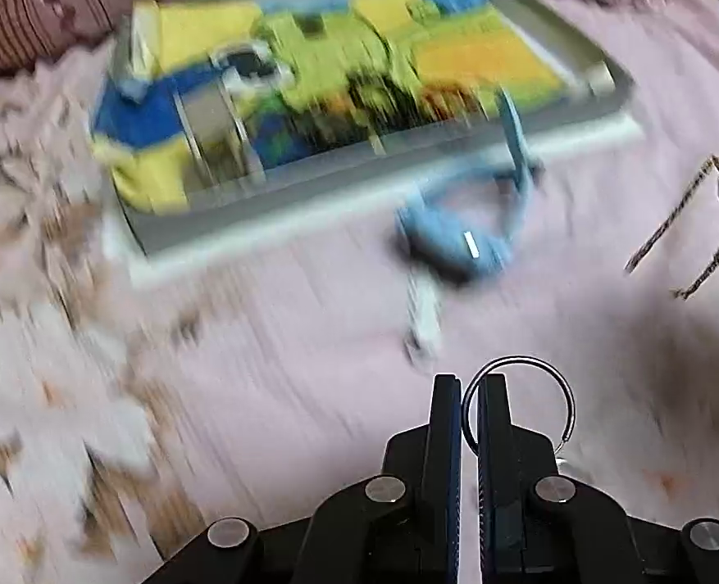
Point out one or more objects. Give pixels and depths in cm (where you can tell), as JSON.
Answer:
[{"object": "chain", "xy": [701, 175]}, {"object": "blue watch", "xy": [460, 234], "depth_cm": 22.3}, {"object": "grey tray", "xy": [591, 54], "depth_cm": 33.4}]

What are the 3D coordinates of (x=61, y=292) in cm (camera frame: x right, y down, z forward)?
(-15.6, 0.2, 22.8)

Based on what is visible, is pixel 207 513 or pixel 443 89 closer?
pixel 207 513

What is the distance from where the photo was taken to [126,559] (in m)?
0.169

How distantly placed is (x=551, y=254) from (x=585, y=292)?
2.8 centimetres

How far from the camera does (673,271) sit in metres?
0.242

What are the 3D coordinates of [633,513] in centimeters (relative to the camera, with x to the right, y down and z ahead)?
(10.9, 9.5, 17.3)

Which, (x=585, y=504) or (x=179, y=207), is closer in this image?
(x=585, y=504)

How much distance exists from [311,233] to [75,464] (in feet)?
0.552

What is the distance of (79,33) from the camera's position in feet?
1.209

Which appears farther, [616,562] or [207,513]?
[207,513]

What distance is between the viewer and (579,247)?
10.03 inches

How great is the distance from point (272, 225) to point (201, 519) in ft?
0.509

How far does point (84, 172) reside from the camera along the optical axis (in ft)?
0.966

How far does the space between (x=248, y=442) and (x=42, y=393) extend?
0.114 m

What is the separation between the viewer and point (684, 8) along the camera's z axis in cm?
41.9

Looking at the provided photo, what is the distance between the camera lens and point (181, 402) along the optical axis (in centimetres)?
20.9

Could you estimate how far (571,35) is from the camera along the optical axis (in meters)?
0.347
